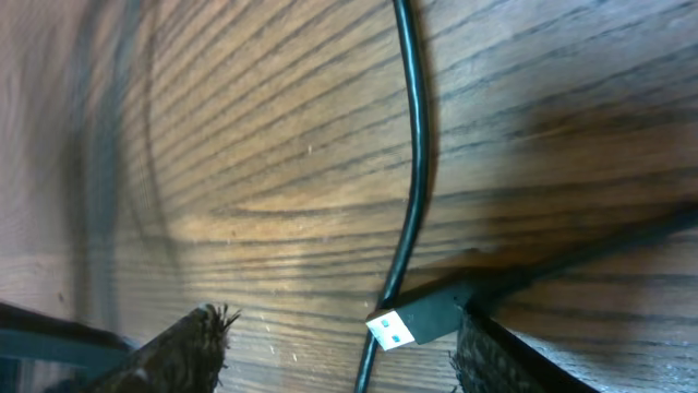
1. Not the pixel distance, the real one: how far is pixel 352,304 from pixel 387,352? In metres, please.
0.020 metres.
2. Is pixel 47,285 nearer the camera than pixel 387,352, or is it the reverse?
Pixel 387,352.
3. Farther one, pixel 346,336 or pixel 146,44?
Pixel 146,44.
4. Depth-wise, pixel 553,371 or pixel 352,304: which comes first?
Pixel 553,371.
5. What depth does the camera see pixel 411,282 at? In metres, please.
0.111 metres.
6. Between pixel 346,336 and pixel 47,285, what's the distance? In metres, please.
0.293 metres.
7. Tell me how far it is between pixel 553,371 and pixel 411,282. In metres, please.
0.052 metres.
